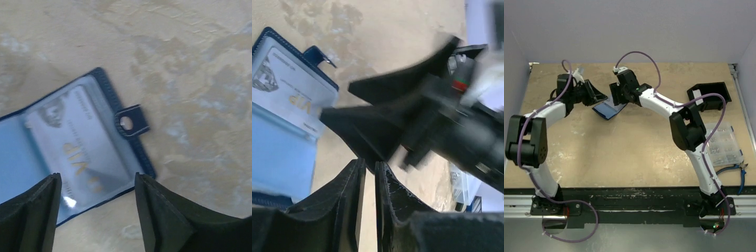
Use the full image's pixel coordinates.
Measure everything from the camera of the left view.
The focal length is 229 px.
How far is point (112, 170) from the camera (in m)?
0.179
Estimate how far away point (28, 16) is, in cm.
20.2
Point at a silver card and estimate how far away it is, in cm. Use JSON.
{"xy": [81, 144], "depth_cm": 18.0}
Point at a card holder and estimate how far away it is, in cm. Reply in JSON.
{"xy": [32, 157], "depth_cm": 18.7}
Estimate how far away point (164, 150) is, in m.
0.186
